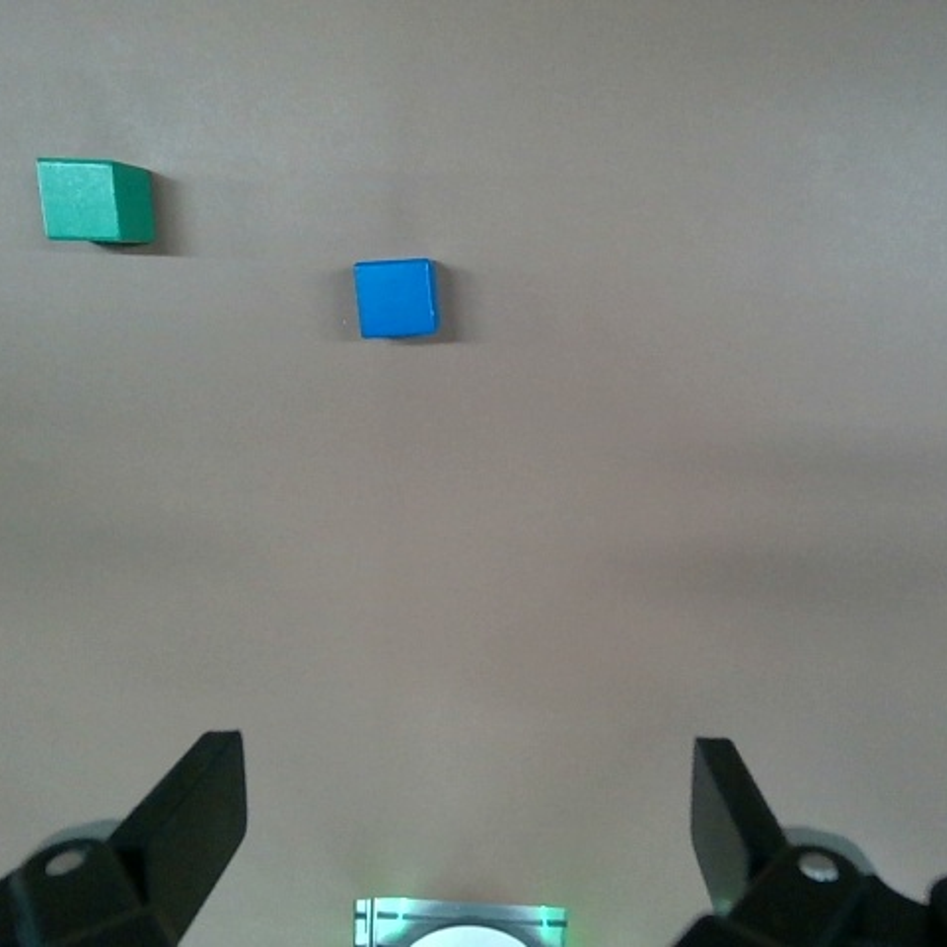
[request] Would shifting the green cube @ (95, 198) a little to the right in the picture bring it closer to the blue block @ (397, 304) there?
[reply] Yes.
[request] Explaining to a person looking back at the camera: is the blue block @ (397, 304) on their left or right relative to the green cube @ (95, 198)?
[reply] Left.
